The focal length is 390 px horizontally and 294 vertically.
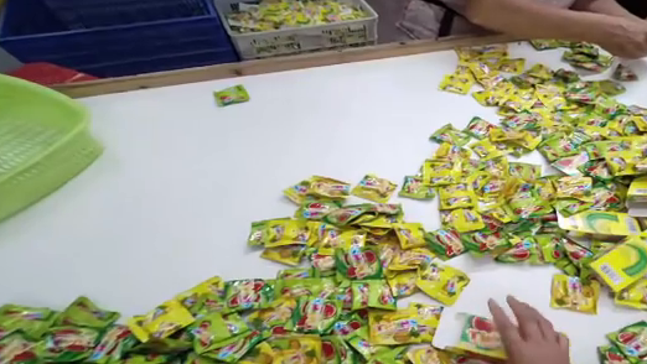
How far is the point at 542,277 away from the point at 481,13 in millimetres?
621

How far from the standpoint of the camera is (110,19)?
6.055 ft

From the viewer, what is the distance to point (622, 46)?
0.617 metres

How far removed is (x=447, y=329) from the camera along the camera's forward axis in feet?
1.416

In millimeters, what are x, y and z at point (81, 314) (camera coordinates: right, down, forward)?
(-284, 221, 546)

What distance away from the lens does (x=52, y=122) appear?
763 millimetres

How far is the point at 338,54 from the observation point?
0.835m

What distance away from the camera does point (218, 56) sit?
5.622 ft

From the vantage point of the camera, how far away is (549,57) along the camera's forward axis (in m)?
0.809

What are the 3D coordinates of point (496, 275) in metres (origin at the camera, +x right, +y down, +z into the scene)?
(0.235, 0.168, 0.474)

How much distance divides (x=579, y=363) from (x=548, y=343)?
0.345 feet

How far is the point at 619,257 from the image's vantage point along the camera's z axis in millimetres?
425

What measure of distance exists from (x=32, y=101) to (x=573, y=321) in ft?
3.051

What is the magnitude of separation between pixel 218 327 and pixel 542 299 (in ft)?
1.323

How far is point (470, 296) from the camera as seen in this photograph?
0.458m

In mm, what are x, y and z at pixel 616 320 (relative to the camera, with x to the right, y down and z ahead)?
(371, 234, 402)
